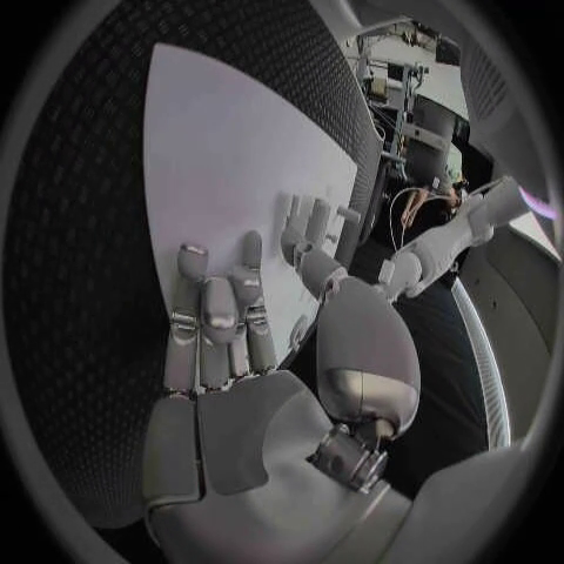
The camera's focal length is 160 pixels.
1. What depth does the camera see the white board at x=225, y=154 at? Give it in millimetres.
Around 84 millimetres.
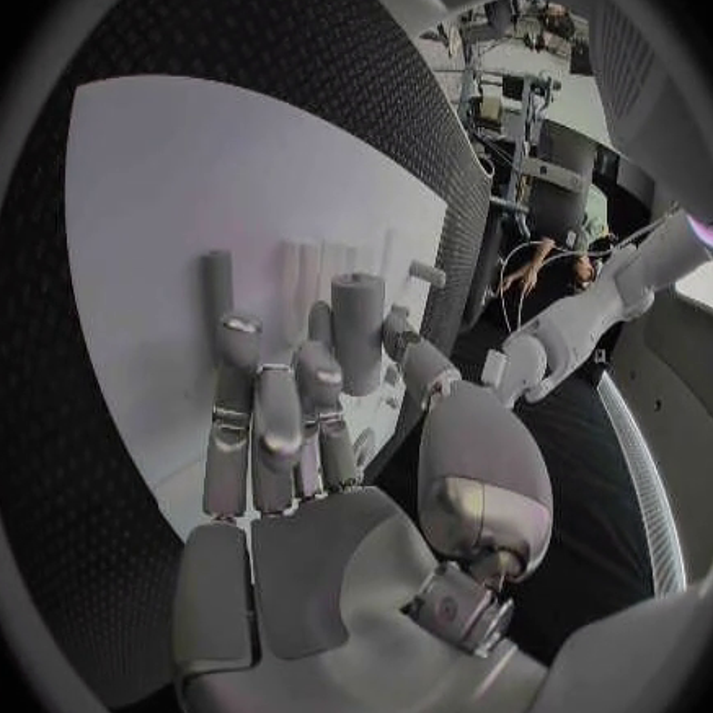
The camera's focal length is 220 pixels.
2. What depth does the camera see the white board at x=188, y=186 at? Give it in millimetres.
Around 70 millimetres.
